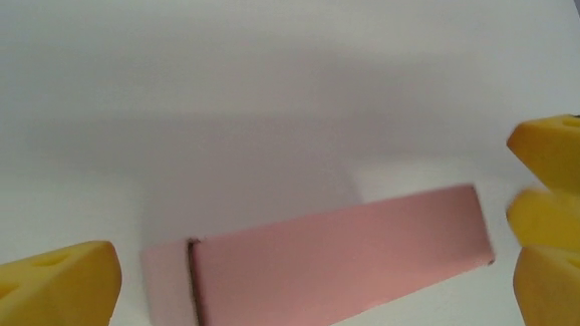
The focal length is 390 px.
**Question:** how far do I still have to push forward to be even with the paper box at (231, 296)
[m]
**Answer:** 0.025 m

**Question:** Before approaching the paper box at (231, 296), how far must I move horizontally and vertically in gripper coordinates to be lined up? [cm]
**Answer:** Left 3.2 cm / down 4.2 cm

